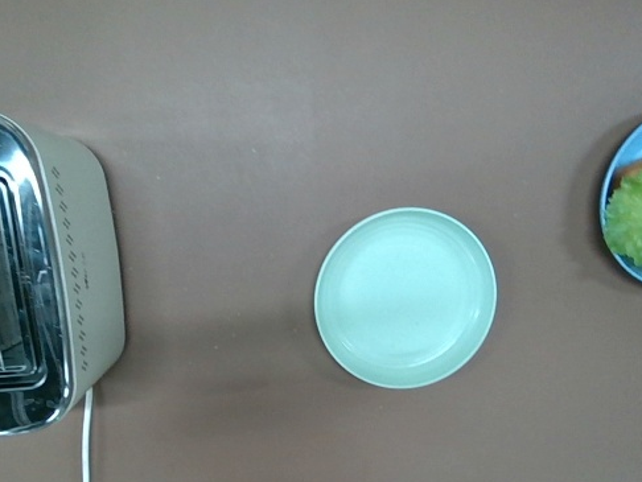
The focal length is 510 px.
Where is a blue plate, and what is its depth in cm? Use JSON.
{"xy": [406, 283], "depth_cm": 56.8}
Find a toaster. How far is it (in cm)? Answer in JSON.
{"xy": [12, 200], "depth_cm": 36.7}
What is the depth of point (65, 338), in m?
0.399
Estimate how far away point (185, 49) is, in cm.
51.8
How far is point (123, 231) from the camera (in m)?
0.553
